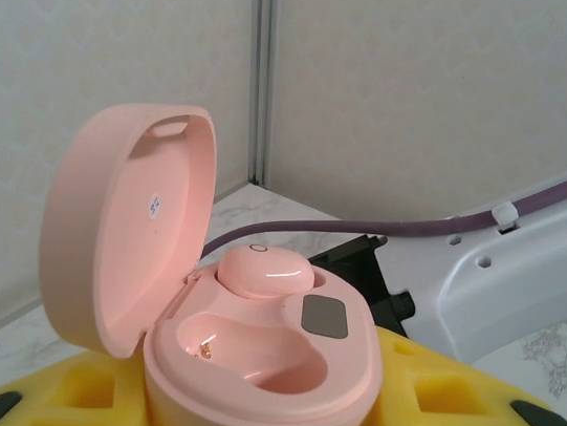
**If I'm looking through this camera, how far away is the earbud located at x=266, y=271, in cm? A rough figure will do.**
Approx. 9 cm

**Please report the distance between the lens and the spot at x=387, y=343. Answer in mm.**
Approx. 78 mm

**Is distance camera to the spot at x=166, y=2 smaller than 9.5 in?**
No

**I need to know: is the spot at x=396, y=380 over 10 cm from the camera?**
No

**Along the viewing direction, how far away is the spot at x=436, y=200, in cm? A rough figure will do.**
Approx. 76 cm

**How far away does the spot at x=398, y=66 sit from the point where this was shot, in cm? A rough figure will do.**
Approx. 70 cm

